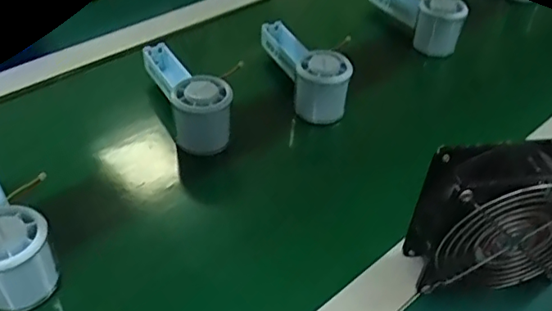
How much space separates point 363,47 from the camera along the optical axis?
0.905 m

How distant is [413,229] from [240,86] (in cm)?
37.8

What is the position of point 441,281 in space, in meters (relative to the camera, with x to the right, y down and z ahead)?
(0.123, 0.094, 0.422)

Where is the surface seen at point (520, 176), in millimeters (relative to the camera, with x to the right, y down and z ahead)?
(160, 14, 370)

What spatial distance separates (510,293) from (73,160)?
2.197 feet

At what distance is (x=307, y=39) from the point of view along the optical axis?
0.925m

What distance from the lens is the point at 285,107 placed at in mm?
702

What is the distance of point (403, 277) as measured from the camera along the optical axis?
475 millimetres

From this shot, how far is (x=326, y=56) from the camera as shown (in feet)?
1.926

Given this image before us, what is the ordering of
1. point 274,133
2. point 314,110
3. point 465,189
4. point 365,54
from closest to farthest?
point 465,189 < point 314,110 < point 274,133 < point 365,54

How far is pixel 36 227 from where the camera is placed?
40.3 centimetres

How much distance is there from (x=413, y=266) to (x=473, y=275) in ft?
0.174

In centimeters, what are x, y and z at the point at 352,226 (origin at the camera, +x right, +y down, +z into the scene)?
(10.0, 9.3, 73.8)

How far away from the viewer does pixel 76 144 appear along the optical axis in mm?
873

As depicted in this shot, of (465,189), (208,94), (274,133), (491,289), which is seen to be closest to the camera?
(465,189)

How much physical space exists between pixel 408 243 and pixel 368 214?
266 mm

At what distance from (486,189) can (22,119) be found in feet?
2.324

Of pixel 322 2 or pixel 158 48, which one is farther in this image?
pixel 322 2

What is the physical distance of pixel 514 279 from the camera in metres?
0.437

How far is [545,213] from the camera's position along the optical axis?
1.254 ft

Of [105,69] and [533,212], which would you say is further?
[105,69]

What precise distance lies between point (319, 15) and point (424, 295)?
562mm

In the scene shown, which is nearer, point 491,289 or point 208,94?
point 491,289
